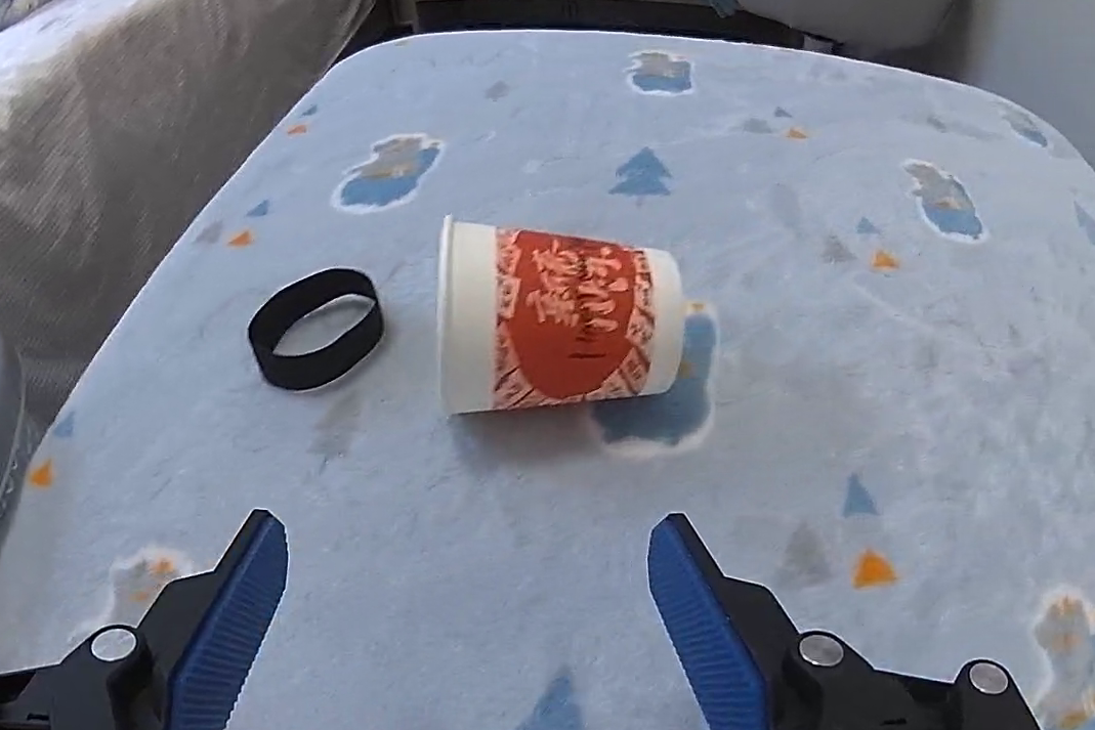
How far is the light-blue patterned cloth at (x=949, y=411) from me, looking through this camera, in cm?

20.7 cm

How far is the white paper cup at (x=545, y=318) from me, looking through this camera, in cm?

19.5 cm

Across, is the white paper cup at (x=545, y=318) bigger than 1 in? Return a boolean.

True

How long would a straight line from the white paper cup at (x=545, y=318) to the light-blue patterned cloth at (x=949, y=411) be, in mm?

181 mm

